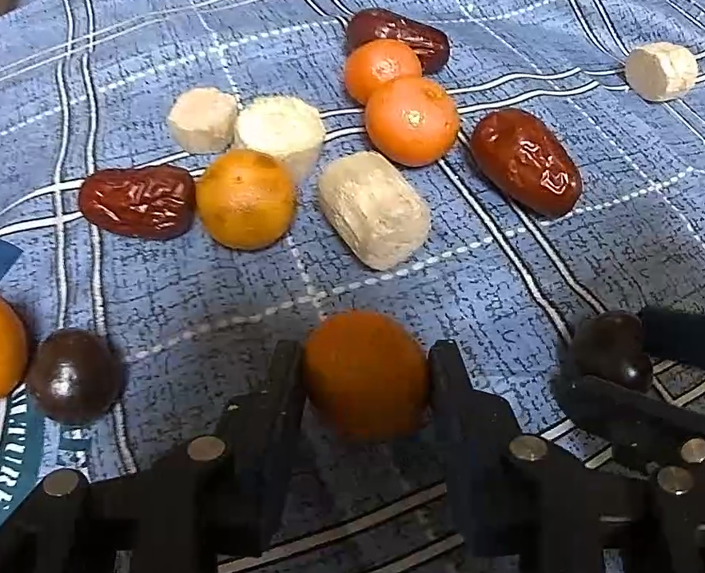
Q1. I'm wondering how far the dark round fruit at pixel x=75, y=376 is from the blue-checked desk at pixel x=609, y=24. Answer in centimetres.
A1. 34 centimetres

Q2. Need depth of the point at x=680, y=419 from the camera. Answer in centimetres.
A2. 9 centimetres

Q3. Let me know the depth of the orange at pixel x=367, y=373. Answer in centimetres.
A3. 11 centimetres

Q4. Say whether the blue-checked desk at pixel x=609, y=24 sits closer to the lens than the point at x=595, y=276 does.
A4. no

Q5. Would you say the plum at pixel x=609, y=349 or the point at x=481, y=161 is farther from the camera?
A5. the point at x=481, y=161

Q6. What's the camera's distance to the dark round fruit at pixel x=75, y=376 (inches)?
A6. 5 inches

